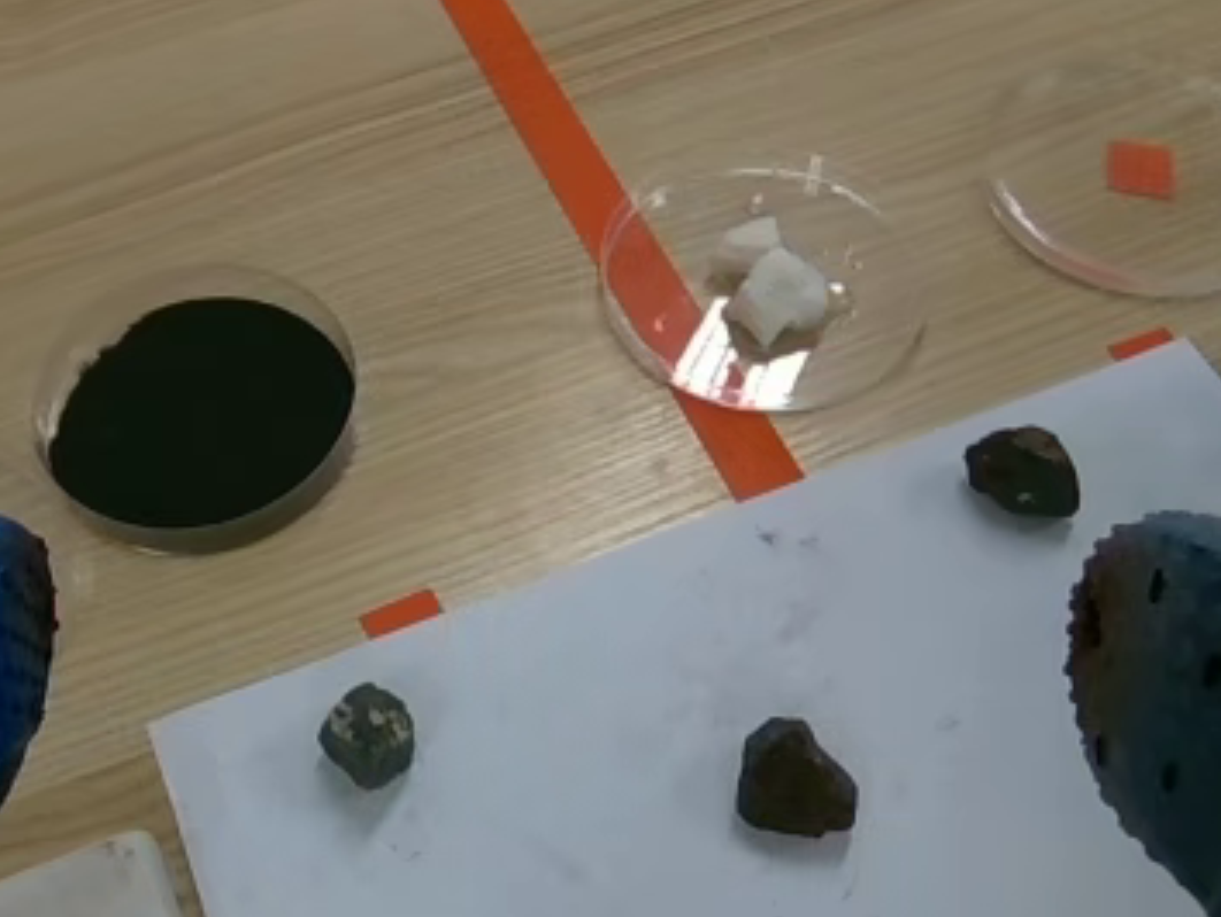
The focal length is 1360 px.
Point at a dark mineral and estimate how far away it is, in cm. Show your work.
Position in the image: (795, 791)
Edges: (743, 769), (853, 785)
Span in pixels = sqrt((853 - 743)**2 + (785 - 769)**2) = 111 px
Physical span ~ 2.4 cm
Depth = focal length * physical span / span in pixels = 1360 * 2.4 / 111 = 29.4 cm
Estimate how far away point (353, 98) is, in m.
0.437
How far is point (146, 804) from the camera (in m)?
0.321
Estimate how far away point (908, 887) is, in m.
0.302
